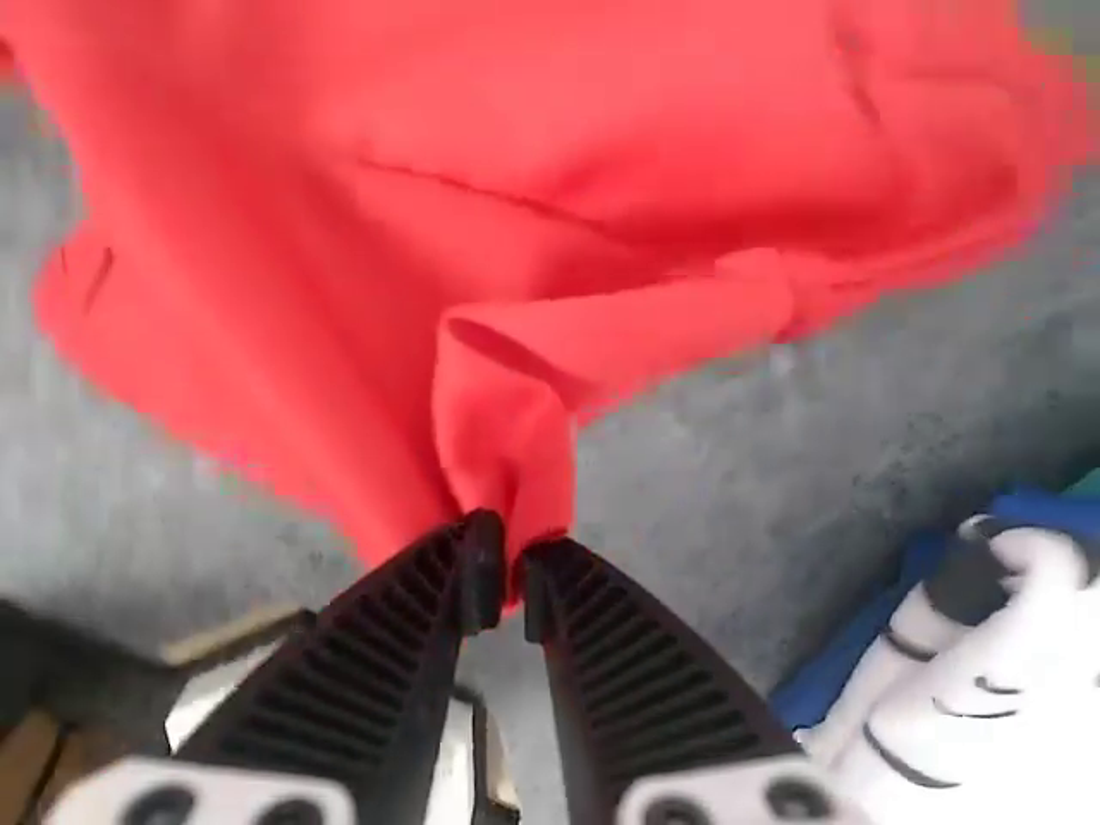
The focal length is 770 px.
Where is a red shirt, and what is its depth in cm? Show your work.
Pixel: (516, 241)
Opposite edges: (40, 283), (932, 283)
Apparent span = 932 - 40 = 892 px
Actual span ≈ 22.8 cm
Depth = focal length × actual span / apparent span = 770 × 22.8 / 892 = 19.7 cm
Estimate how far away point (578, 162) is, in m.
0.179
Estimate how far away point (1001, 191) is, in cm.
17.5
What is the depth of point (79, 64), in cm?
16.4
